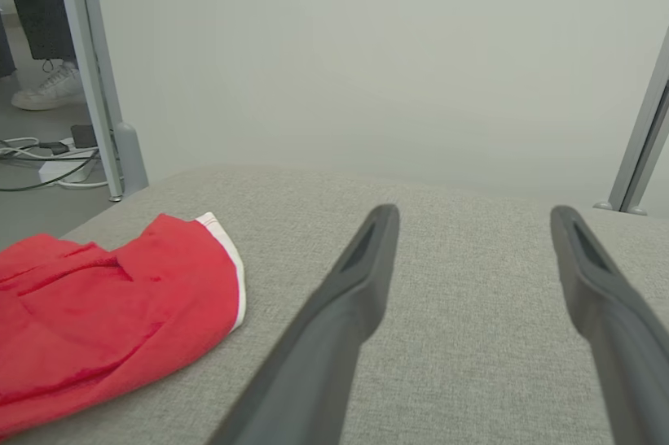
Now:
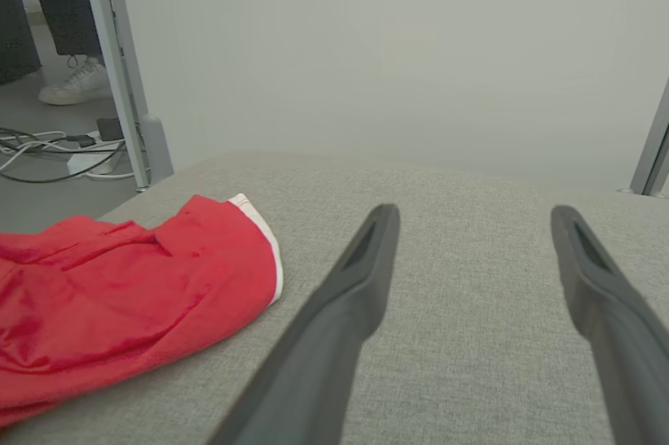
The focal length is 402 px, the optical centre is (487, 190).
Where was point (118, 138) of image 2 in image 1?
[92, 146]
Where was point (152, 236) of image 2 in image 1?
[113, 258]
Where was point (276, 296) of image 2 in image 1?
[238, 322]
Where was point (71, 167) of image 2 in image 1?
[43, 175]
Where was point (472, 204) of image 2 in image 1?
[445, 223]
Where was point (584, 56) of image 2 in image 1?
[563, 72]
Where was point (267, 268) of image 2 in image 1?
[230, 294]
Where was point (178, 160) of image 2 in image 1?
[153, 171]
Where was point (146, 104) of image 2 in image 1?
[120, 113]
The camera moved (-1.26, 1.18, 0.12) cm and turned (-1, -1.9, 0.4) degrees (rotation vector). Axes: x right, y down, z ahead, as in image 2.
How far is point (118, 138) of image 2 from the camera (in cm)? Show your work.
Match in image 1: (92, 146)
Lens distortion: too large to triangulate
Estimated depth ≈ 112.3 cm
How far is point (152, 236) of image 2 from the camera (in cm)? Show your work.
Match in image 1: (113, 258)
Lens distortion: too large to triangulate
Estimated depth ≈ 26.9 cm
